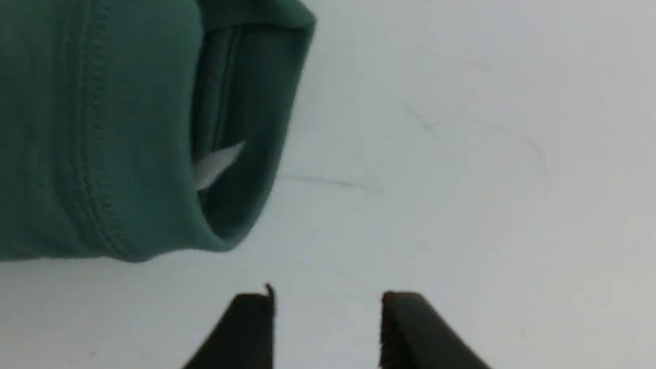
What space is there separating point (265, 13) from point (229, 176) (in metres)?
0.050

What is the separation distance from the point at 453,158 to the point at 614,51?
0.052 metres

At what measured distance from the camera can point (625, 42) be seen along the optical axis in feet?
0.669

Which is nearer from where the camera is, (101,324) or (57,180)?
(57,180)

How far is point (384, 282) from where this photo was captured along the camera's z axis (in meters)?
0.231

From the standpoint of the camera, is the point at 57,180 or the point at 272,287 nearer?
the point at 57,180

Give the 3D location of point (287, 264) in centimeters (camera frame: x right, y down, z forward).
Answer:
(-1.3, 2.5, 23.2)

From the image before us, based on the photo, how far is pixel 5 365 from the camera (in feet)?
0.843

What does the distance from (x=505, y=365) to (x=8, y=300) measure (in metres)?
0.164

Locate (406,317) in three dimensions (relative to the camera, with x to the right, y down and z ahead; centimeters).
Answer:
(1.1, 1.9, 10.5)

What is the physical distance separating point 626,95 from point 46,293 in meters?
0.190

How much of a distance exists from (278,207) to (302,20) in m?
0.058

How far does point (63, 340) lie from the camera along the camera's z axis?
250mm

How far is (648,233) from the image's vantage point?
0.220 meters

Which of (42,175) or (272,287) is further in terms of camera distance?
(272,287)

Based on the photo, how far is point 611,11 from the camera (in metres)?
0.202

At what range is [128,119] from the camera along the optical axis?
175 mm

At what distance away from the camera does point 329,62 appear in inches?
8.36

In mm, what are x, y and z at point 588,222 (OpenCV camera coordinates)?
(76, 11, 220)

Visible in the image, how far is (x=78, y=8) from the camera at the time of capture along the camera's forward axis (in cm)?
16.1

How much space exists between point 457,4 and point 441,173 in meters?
0.049
